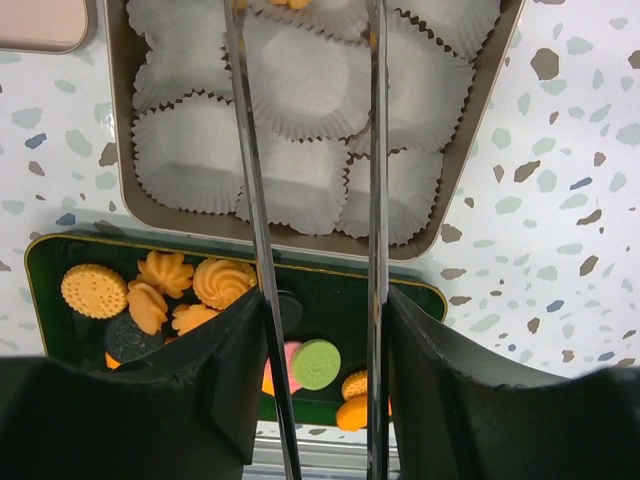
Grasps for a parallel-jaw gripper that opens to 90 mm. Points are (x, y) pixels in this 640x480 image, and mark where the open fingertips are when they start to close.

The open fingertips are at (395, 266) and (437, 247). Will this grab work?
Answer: No

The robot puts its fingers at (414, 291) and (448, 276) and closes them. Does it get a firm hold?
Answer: Yes

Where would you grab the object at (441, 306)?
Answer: [[403, 294], [463, 280]]

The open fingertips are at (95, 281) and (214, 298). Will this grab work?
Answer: No

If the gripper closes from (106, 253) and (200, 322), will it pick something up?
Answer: Yes

